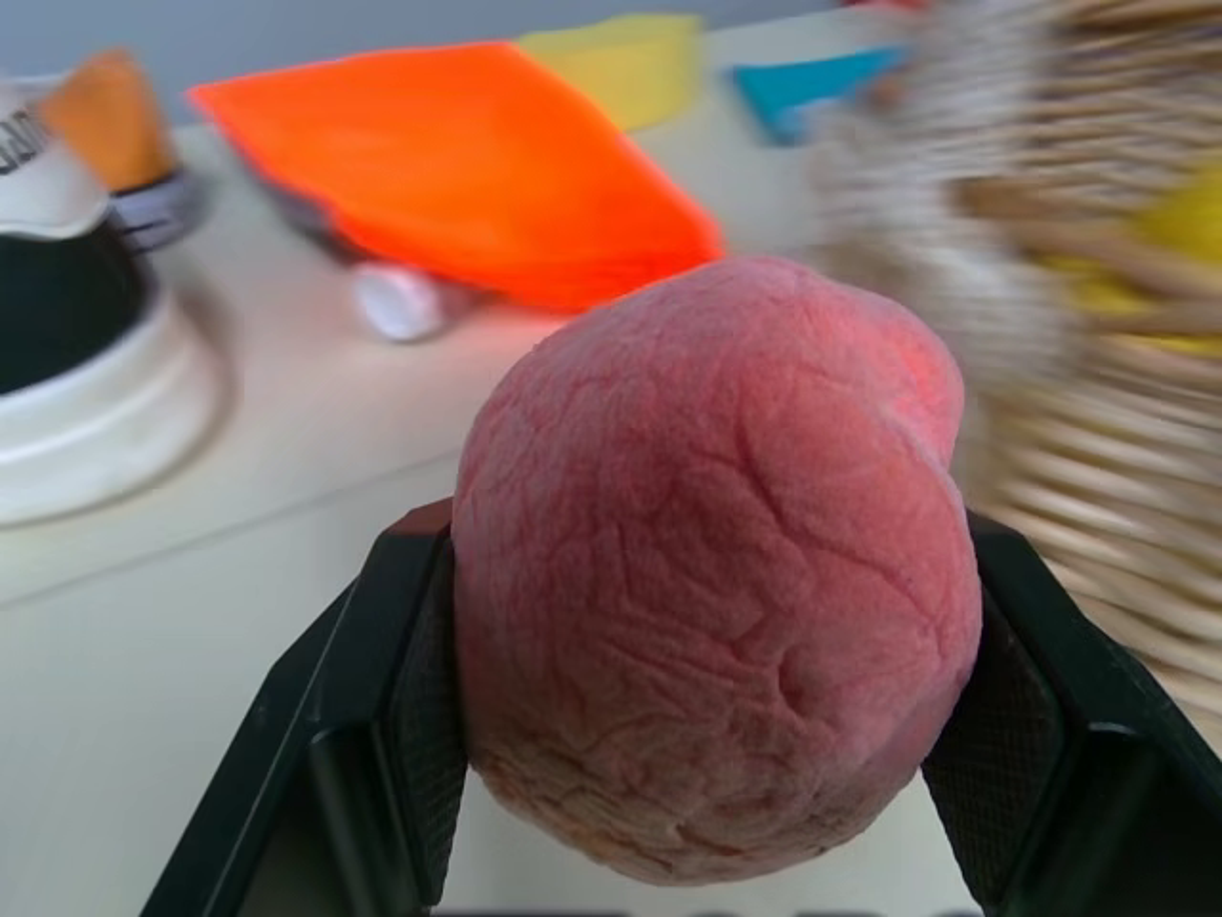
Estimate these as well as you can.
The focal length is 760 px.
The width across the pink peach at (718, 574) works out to 4.7 centimeters.
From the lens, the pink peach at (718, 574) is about 6.0 centimeters away.
